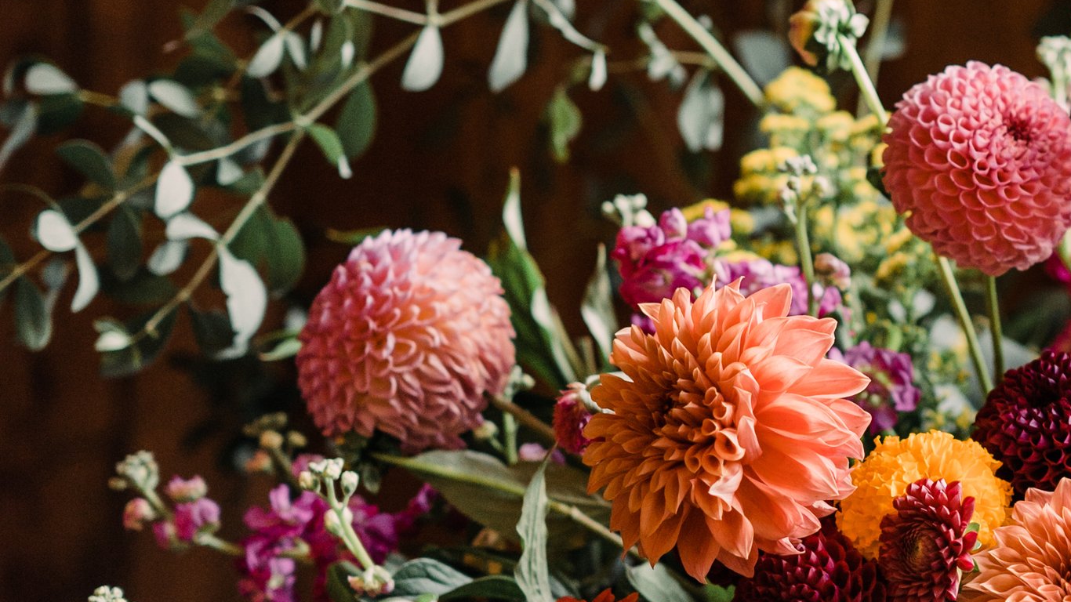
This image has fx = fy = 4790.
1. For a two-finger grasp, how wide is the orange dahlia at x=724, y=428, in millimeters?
I'd say 116 mm.
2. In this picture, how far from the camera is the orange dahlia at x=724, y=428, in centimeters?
193 cm, roughly.
